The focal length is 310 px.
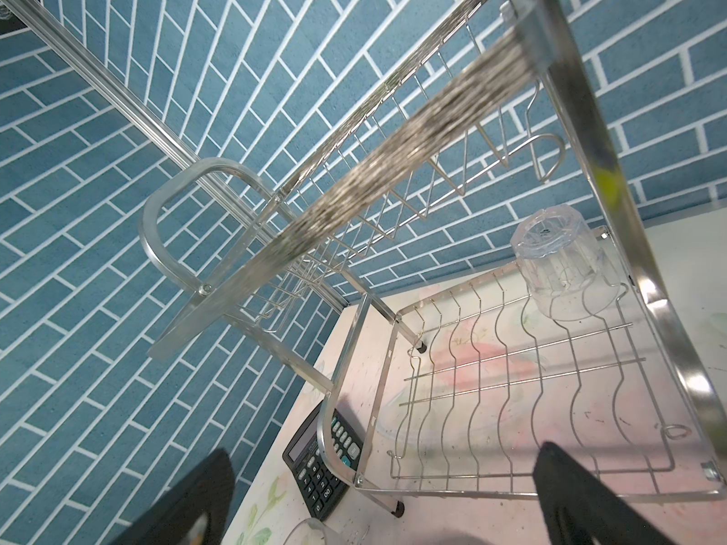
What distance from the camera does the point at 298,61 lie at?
0.479m

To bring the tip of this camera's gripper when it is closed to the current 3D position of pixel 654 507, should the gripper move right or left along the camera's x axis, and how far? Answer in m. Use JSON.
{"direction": "right", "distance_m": 0.225}

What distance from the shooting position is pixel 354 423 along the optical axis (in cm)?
52.8

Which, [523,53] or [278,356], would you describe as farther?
[278,356]

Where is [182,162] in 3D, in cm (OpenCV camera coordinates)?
(-41.2, -23.4, 74.1)

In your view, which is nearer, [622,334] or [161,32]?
[622,334]

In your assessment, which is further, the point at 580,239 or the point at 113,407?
the point at 113,407

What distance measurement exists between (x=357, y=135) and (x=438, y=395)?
16.11 inches

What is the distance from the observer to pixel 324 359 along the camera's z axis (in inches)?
29.65

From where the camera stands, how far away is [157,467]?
58.8 centimetres

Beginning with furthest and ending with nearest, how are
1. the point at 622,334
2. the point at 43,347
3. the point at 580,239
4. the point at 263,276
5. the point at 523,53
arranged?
the point at 43,347, the point at 622,334, the point at 580,239, the point at 263,276, the point at 523,53

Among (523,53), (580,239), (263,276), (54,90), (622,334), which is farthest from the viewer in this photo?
(54,90)

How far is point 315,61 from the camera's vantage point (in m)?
0.468

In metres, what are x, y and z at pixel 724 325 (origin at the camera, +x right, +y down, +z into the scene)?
(0.336, 0.046, 0.265)

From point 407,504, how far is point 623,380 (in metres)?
0.276

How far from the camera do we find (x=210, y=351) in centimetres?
69.1

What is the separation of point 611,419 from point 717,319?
0.134 metres

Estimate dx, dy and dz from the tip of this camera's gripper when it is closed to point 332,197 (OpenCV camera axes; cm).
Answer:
(-1.5, -7.9, 2.0)

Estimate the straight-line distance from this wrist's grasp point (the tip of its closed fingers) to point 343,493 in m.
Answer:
0.426

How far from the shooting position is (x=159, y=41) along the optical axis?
0.569m

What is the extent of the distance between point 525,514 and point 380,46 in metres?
0.529

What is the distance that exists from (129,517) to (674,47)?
3.219 ft

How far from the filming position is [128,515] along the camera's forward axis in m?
0.550

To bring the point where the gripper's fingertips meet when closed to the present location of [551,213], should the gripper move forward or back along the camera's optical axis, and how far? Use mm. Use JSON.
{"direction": "forward", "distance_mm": 215}

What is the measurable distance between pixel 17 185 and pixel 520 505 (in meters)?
0.874

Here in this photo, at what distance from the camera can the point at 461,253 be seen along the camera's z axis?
0.604 meters

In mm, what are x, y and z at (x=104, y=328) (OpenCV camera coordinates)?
(-478, 98, 592)
